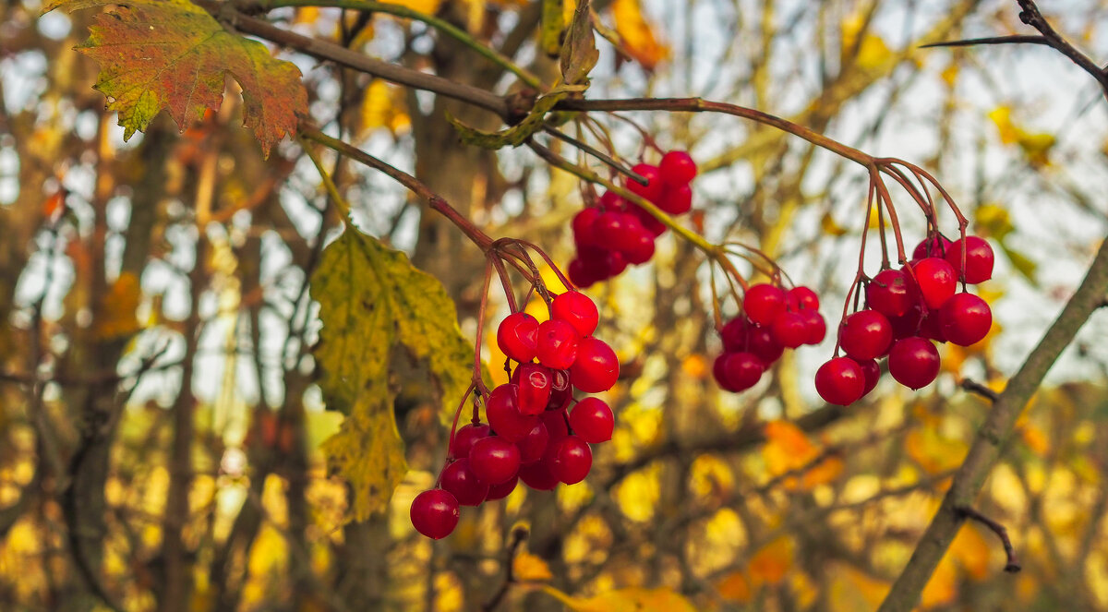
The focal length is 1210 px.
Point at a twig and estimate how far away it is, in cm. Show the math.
Pixel: (996, 530)
Edges: (966, 506), (1021, 568)
Apparent size = √((1021 - 966)² + (568 - 506)²) = 83 px
True size ≈ 1.6 cm
Depth = focal length × true size / apparent size = 1210 × 1.6 / 83 = 23.3 cm
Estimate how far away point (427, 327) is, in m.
0.251
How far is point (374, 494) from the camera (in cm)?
25.0
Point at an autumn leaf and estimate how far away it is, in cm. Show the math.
Pixel: (369, 354)
Edges: (373, 511), (380, 243)
Apparent size = √((380 - 373)² + (511 - 243)²) = 268 px
True size ≈ 5.6 cm
Depth = focal length × true size / apparent size = 1210 × 5.6 / 268 = 25.3 cm
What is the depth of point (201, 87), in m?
0.211
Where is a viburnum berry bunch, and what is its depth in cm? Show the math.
Pixel: (528, 413)
Edges: (442, 536), (597, 313)
Apparent size = √((597 - 442)² + (536 - 313)²) = 272 px
True size ≈ 4.6 cm
Depth = focal length × true size / apparent size = 1210 × 4.6 / 272 = 20.5 cm
